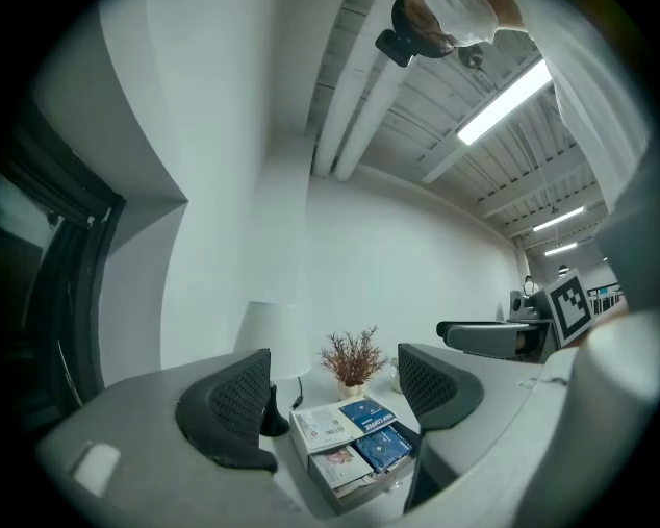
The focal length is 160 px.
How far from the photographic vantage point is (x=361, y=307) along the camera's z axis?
1270 millimetres

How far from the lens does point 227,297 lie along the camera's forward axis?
0.75m

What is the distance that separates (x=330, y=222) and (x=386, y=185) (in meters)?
0.90

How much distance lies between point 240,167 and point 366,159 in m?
1.39

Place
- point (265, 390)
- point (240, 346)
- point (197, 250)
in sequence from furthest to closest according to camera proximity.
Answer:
point (197, 250) → point (240, 346) → point (265, 390)

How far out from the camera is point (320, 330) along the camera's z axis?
3.744 feet

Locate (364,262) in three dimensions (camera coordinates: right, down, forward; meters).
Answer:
(0.308, -0.009, 1.366)

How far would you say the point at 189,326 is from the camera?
1.271ft

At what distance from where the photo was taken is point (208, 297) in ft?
1.75

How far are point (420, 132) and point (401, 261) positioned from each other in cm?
149.0

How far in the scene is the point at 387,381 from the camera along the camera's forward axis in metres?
0.62

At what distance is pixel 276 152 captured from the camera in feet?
3.75

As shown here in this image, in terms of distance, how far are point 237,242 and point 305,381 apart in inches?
32.65

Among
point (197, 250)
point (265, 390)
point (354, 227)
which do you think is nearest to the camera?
point (265, 390)

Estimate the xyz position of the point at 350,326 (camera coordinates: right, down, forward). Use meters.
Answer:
(0.164, 0.505, 1.209)

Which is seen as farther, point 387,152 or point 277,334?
point 387,152

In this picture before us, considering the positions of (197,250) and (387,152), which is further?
(387,152)

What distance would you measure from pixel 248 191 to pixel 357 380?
3.750 feet

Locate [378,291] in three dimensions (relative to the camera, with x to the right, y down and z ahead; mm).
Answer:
(428, 240, 1343)

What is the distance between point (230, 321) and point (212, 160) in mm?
813

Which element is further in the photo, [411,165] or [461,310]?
[411,165]

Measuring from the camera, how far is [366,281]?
1335 millimetres

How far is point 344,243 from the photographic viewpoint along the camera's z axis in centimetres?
135.8
